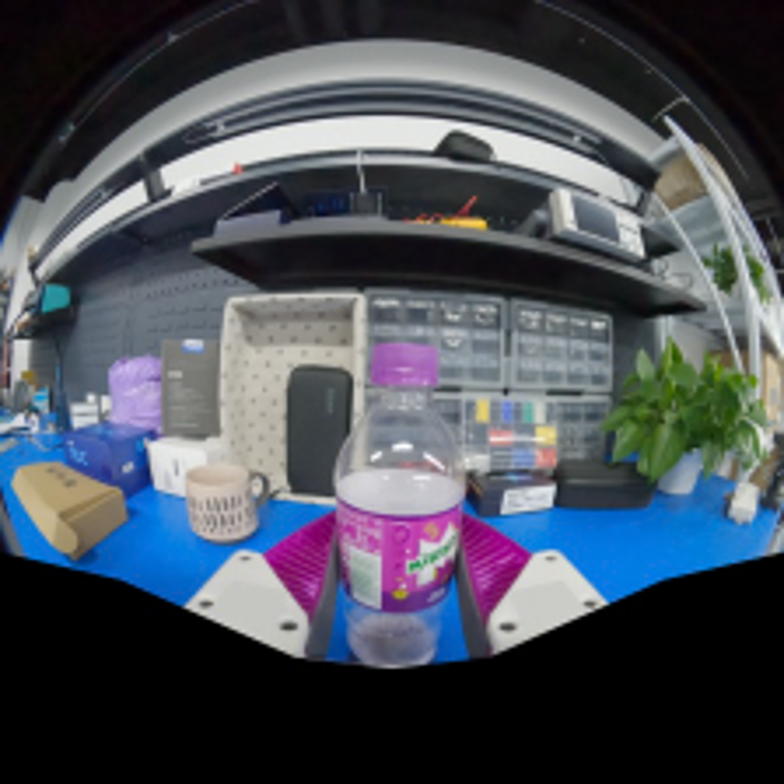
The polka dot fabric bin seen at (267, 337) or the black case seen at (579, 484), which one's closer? the black case
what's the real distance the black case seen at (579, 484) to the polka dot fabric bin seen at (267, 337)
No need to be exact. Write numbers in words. sixty-two centimetres
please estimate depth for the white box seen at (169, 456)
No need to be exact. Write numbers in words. forty-two centimetres
